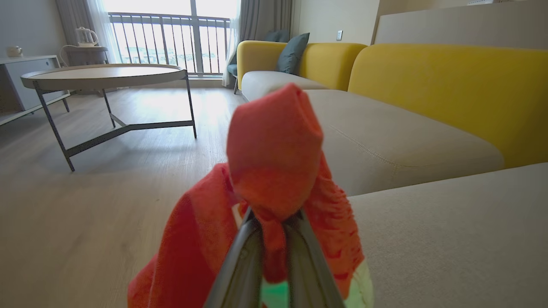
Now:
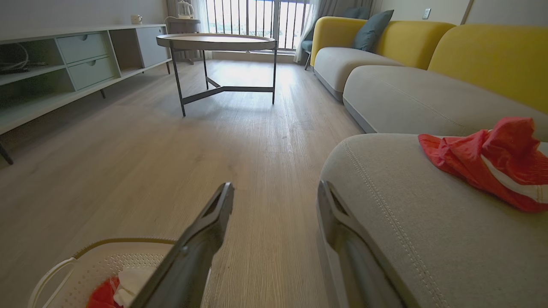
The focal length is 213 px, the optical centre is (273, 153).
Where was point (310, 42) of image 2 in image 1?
[235, 67]
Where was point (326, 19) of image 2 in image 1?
[246, 43]
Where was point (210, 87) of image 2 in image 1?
[116, 126]
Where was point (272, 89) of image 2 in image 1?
[191, 122]
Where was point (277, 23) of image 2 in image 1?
[198, 48]
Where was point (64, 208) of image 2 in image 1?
out of view
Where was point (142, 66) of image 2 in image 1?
[21, 108]
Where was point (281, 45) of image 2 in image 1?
[206, 70]
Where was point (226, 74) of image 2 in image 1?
[142, 107]
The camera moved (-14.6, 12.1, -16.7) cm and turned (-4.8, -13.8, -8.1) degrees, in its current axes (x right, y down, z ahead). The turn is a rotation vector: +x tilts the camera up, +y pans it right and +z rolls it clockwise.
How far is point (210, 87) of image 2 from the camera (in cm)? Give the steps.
Match in image 1: (116, 126)
Lens distortion: small
Without the rotation = (116, 126) rotated by (4.8, 13.8, 8.1) degrees = (188, 96)
Shift in x = 188 - 210 = -22 px
Pixels from centre = 188 - 273 = -85 px
Depth = (focal length × move right - pixels from centre × move ahead) / shift = (213 × (-14.6) - (-85) × (-16.7)) / (-22) = (-3109.8 - 1419.5) / (-22) = -4529.3 / (-22) = 205.9 cm
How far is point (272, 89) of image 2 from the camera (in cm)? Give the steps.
Match in image 1: (191, 122)
Lens distortion: small
Without the rotation = (191, 122) rotated by (4.8, 13.8, 8.1) degrees = (251, 98)
Shift in x = 251 - 272 = -21 px
Pixels from centre = 251 - 273 = -22 px
Depth = (focal length × move right - pixels from centre × move ahead) / shift = (213 × (-14.6) - (-22) × (-16.7)) / (-21) = (-3109.8 - 367.4) / (-21) = -3477.2 / (-21) = 165.6 cm
